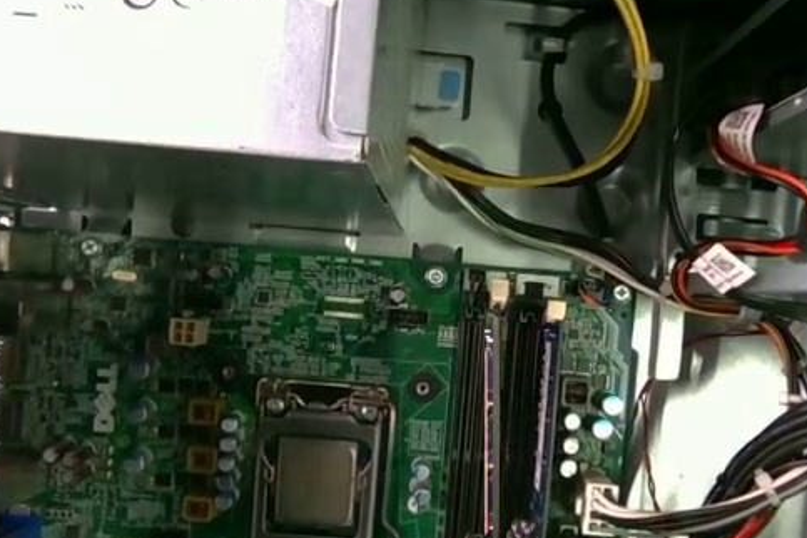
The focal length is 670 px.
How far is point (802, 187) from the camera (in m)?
0.187
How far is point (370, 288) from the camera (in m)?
0.257
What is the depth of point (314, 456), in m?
0.250
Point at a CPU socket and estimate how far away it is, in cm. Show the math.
Location: (326, 433)
Edges: (256, 471), (387, 477)
Size in the image = √((387 − 256)² + (477 − 471)²) = 131 px
True size ≈ 5.0 cm
Depth = focal length × true size / size in the image = 670 × 5.0 / 131 = 25.6 cm
